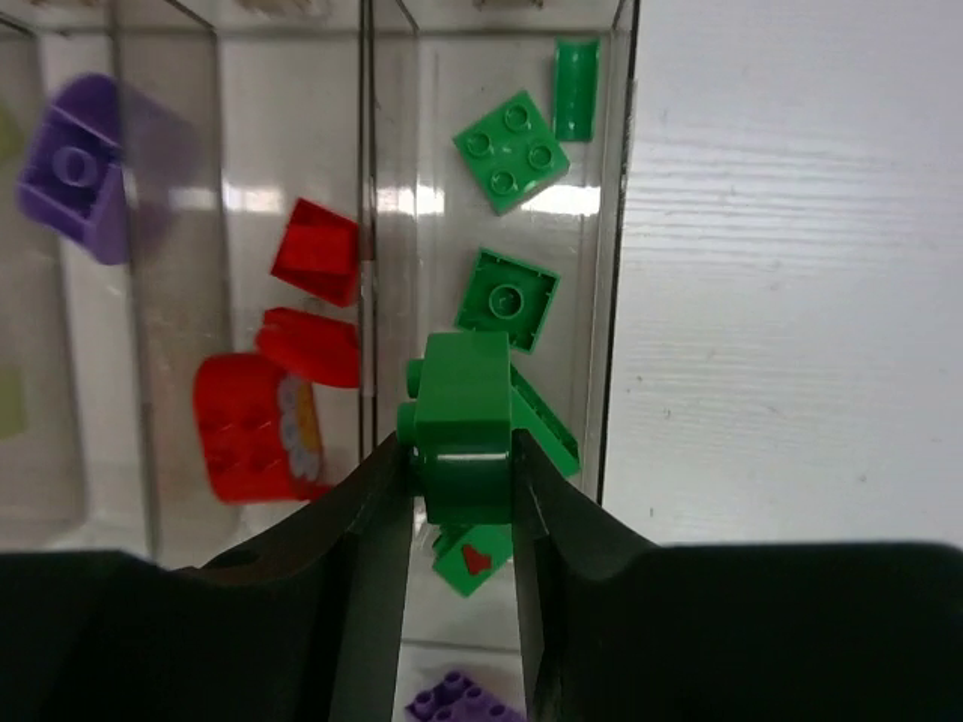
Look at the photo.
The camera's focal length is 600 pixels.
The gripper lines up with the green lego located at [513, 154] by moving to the right.
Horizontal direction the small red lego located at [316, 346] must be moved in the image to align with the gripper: right.
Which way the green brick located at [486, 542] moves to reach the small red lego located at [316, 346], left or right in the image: left.
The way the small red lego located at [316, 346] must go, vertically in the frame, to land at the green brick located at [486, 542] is down.
